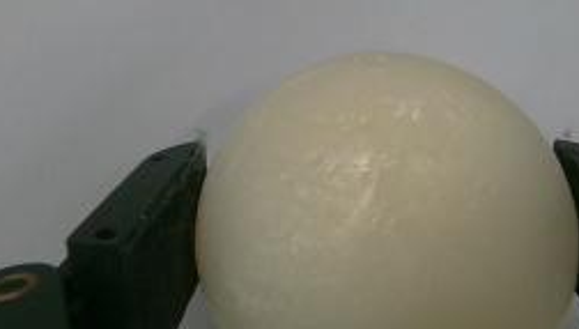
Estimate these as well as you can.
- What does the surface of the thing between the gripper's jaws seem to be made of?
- It seems to be made of a smooth, slightly shiny material such as wax or plastic.
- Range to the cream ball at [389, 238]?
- 7.1 centimetres
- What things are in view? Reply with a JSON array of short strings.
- ["rounded cream object", "dark gripper jaws", "plain pale grey surface"]
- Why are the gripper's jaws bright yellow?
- They aren't; they're dark, almost black.
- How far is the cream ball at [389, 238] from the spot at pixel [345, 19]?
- 8.0 centimetres
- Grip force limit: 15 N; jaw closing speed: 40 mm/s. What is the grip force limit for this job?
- 15 N
